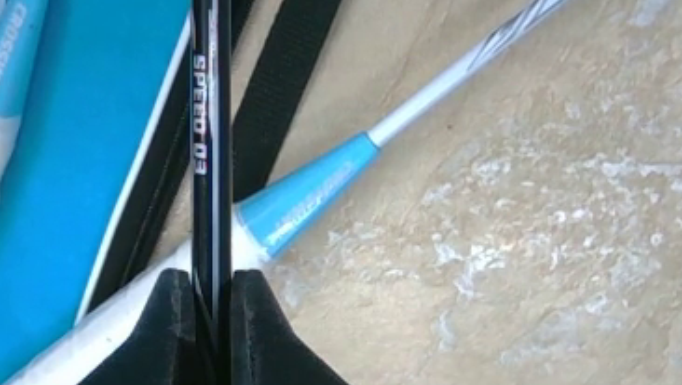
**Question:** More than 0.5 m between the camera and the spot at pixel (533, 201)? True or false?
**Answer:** false

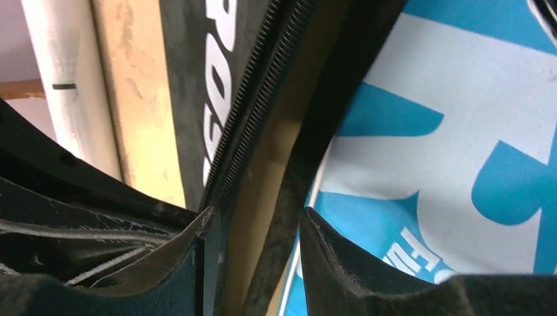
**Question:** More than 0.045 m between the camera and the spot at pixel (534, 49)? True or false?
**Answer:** true

